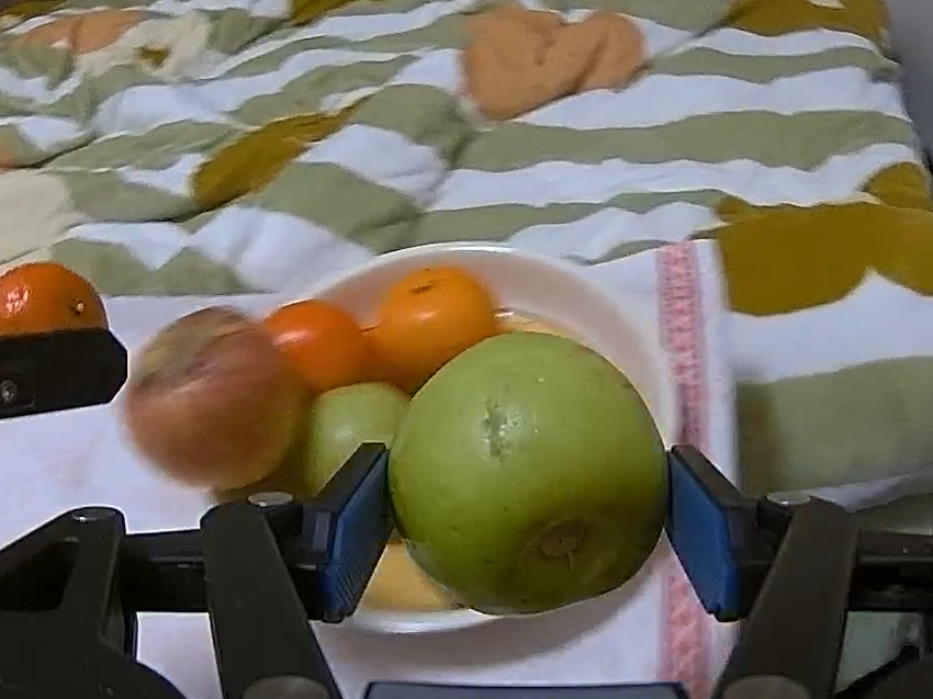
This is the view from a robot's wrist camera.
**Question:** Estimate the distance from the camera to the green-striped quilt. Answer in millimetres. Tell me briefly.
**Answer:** Approximately 945 mm.

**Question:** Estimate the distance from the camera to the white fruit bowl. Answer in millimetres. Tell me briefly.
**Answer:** Approximately 394 mm.

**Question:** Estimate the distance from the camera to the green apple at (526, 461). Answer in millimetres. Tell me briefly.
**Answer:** Approximately 118 mm.

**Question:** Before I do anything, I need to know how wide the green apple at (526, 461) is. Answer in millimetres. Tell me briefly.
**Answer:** 44 mm or so.

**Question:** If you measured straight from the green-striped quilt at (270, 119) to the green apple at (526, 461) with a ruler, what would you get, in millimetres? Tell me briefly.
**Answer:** Around 905 mm.

